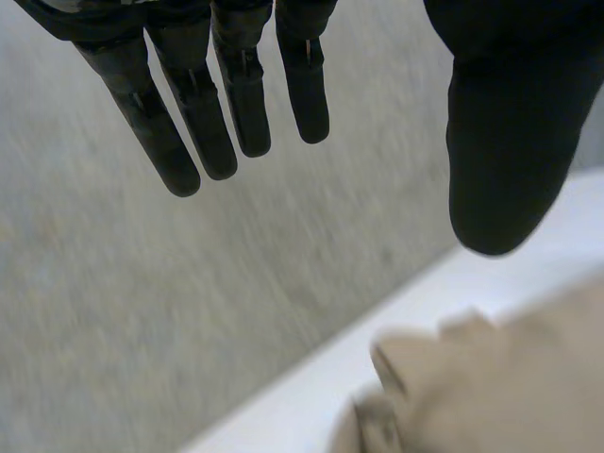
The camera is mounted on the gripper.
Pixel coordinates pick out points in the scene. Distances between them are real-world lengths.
Distance of pixel x=47, y=146 relative to pixel x=248, y=209? -> It comes to 324 mm.
How far is pixel x=333, y=152 from me, looking through this camera? -> Approximately 697 mm.
Work out how far pixel x=343, y=253 is from the camera's viewpoint. -> It's roughly 689 mm from the lens.
How far into the scene is pixel x=248, y=209, counting from the camera? -> Pixel x=248, y=209 sits about 646 mm away.
